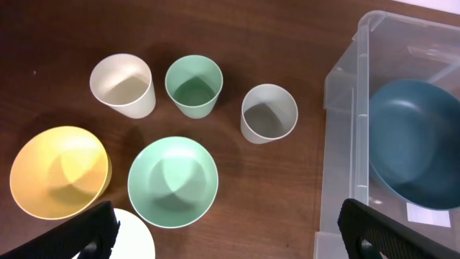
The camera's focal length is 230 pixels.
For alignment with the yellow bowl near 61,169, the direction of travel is left.
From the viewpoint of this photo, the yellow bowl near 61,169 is 34.5 centimeters away.
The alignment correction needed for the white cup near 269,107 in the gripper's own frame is 6.1 centimeters right and 6.0 centimeters down.
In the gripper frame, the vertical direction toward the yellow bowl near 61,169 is down.
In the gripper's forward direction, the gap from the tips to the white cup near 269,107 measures 28.2 centimeters.
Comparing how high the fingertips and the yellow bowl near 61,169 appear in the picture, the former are lower.
